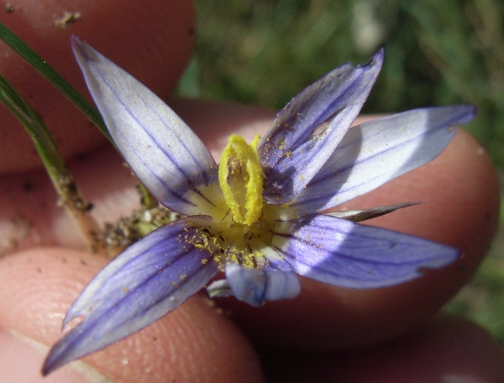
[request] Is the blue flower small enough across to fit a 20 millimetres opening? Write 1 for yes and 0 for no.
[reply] 0
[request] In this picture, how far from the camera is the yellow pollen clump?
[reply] ~61 millimetres
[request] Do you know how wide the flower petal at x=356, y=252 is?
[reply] ~4 millimetres
